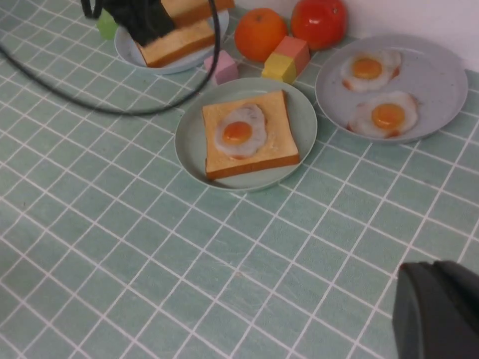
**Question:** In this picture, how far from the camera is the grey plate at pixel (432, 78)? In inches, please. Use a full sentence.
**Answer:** The distance between the lens and the grey plate at pixel (432, 78) is 23.4 inches.

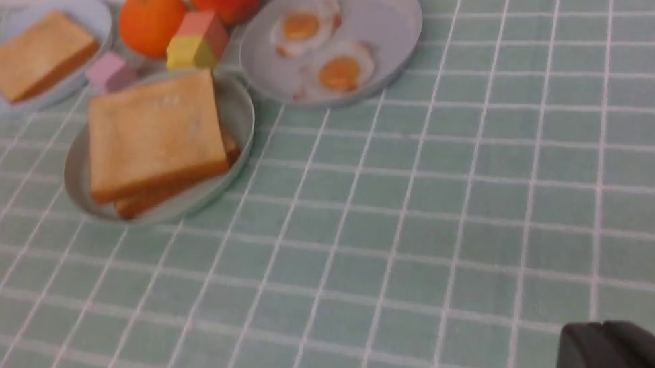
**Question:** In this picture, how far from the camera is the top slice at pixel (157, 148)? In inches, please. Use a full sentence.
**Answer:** The distance between the lens and the top slice at pixel (157, 148) is 20.9 inches.

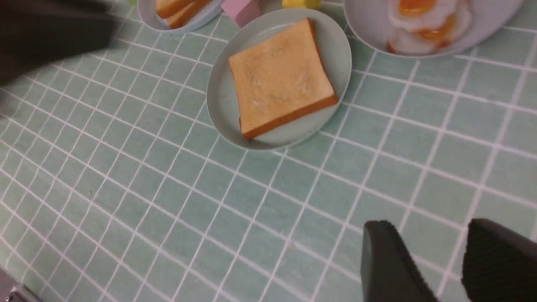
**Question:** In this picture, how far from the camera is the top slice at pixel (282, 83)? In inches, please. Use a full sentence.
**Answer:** The distance between the lens and the top slice at pixel (282, 83) is 17.3 inches.

